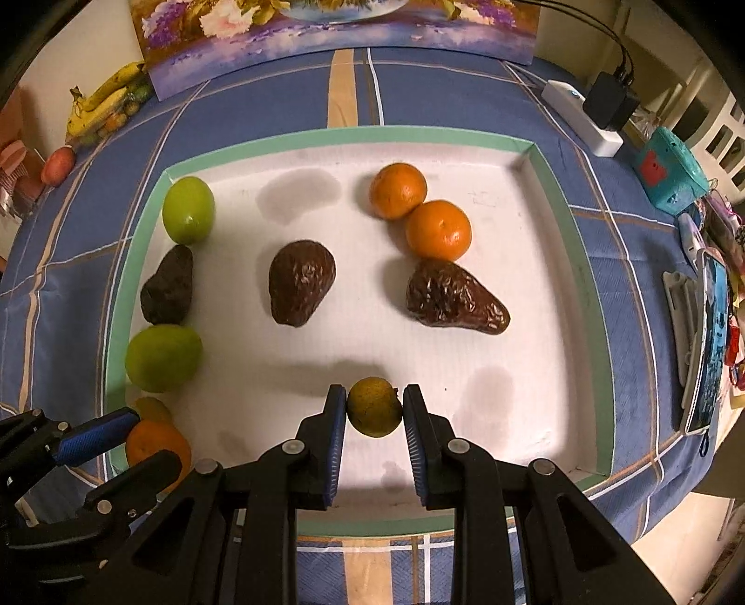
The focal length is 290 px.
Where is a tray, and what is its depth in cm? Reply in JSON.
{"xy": [592, 298], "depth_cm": 12.8}
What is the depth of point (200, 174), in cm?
17.3
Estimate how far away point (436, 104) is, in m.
0.202
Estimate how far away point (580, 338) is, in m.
0.137
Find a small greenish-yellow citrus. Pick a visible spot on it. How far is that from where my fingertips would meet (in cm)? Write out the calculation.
Where the fingertips would meet: at (373, 398), depth: about 12.9 cm
Small greenish-yellow citrus: at (375, 407), depth: about 11.5 cm
Ahead = object depth - fingertip depth = 11.5 - 12.9 = -1.4 cm
Right of the fingertips: about 0.1 cm
Down from the fingertips: about 0.0 cm
Straight-line distance = sqrt(ahead^2 + right^2 + down^2) = sqrt((-1.4)^2 + 0.1^2 + 0.0^2) = 1.4 cm
